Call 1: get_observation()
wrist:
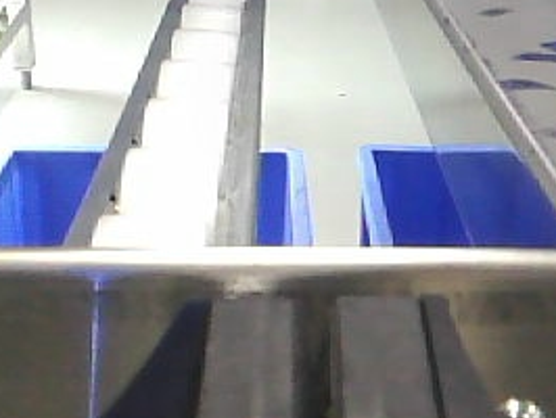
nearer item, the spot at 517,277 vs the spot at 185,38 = spot at 517,277
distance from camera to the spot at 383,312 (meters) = 0.11
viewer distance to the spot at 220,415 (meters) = 0.10
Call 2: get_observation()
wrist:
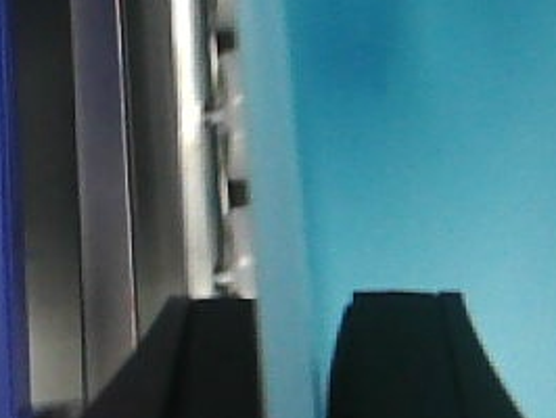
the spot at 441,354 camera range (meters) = 0.10
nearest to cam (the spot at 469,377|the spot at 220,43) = spot at 469,377
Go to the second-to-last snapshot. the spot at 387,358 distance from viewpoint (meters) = 0.10
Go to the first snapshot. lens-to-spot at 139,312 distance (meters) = 0.16
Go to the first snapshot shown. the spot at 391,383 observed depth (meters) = 0.10
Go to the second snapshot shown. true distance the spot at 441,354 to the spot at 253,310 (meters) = 0.02
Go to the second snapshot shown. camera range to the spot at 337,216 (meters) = 0.21
